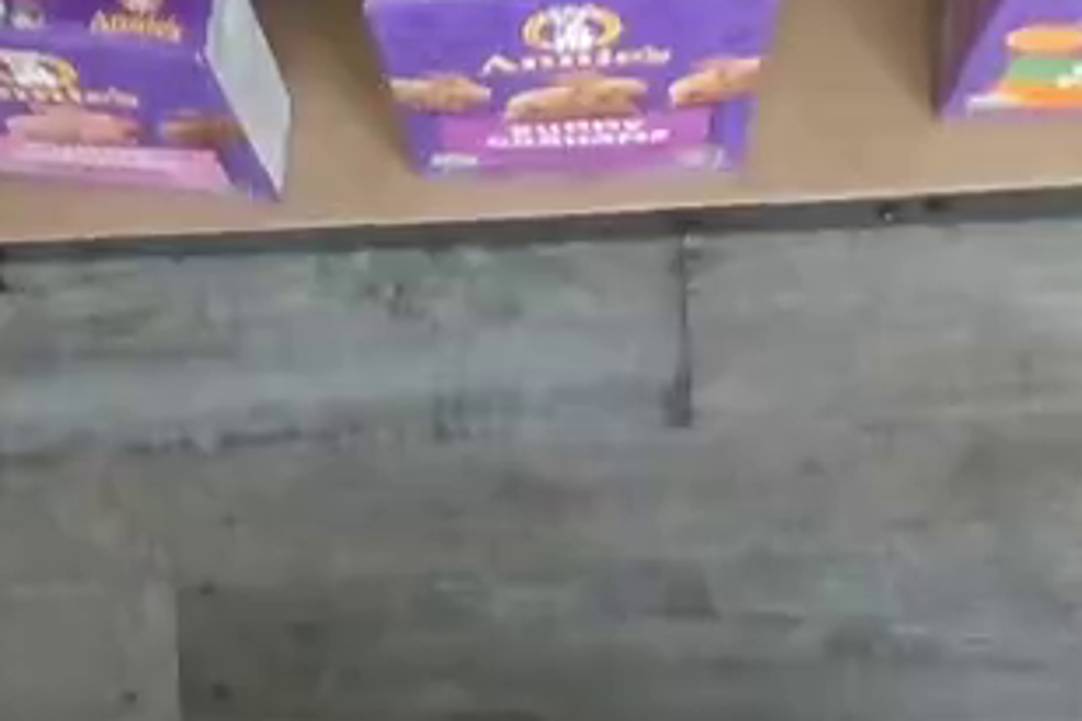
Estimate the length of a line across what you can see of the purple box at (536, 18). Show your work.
True size ≈ 13.7 cm
Edges: (373, 28), (775, 4)
Size in the image = sqrt((775 - 373)^2 + (28 - 4)^2) = 403 px
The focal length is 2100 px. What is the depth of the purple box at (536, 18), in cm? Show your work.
Depth = focal length * true size / size in the image = 2100 * 13.7 / 403 = 71.4 cm
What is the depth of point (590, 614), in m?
0.96
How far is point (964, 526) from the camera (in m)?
0.94
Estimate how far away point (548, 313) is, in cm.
97.0
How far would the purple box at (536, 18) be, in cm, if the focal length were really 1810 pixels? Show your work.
Depth = focal length * true size / size in the image = 1810 * 13.7 / 403 = 61.5 cm
